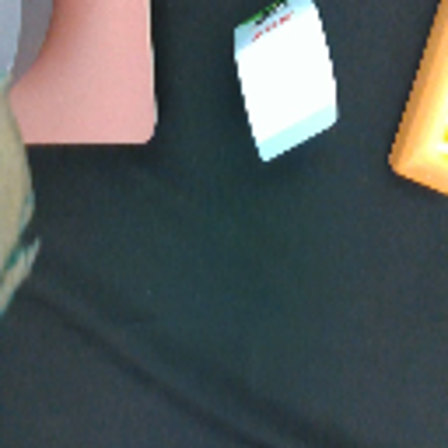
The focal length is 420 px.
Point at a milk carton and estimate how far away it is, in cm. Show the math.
Pixel: (285, 82)
Edges: (241, 88), (330, 68)
Span in the image = sqrt((330 - 241)**2 + (88 - 68)**2) = 91 px
True span ~ 5.1 cm
Distance from the camera = focal length * true span / span in the image = 420 * 5.1 / 91 = 23.5 cm
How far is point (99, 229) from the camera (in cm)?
33.2
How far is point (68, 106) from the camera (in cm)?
28.4
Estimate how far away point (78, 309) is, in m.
0.353
